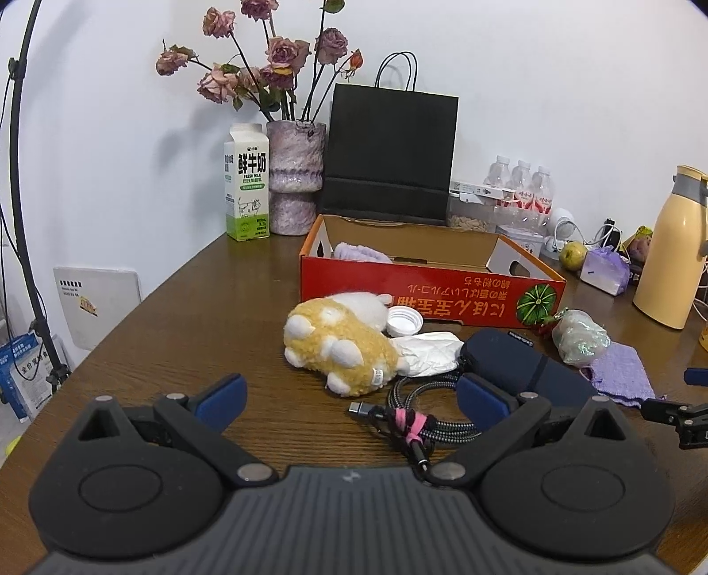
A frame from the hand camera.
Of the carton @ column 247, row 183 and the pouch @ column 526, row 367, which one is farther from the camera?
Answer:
the carton
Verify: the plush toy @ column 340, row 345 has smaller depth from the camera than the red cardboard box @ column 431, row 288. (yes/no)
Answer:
yes
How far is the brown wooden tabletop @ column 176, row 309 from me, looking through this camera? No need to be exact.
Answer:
36cm
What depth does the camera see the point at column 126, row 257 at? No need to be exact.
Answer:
80cm
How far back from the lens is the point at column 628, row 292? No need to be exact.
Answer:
56cm
